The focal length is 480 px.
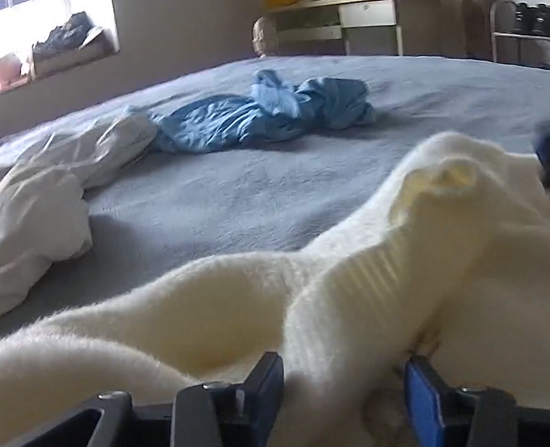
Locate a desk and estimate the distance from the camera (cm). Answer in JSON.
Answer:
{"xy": [366, 16], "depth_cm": 165.8}

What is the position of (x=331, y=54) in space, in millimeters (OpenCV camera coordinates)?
(216, -701, 1882)

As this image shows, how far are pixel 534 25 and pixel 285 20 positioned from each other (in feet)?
3.42

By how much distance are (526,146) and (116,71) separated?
1.80 metres

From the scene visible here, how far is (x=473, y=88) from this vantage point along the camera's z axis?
24.58 inches

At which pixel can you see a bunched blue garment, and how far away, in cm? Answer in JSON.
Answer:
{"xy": [271, 112], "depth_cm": 53.7}

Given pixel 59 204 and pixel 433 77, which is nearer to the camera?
pixel 59 204

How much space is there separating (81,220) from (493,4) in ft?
6.06

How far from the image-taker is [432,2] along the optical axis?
5.345ft

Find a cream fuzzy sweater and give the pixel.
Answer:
[469,234]

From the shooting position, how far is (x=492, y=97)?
1.873 feet

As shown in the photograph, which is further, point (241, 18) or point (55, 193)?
point (241, 18)

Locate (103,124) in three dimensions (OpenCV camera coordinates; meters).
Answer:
(-0.222, -0.127, 0.578)

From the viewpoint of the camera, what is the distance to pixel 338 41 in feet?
6.06

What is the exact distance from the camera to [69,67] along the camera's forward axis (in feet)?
5.89

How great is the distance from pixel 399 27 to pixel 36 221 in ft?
5.13

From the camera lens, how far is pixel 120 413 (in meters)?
0.09

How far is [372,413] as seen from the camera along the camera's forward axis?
150 millimetres

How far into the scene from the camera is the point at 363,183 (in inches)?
14.85

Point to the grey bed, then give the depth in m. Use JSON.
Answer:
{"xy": [239, 195], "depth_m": 0.403}

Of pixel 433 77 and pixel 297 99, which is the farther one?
pixel 433 77
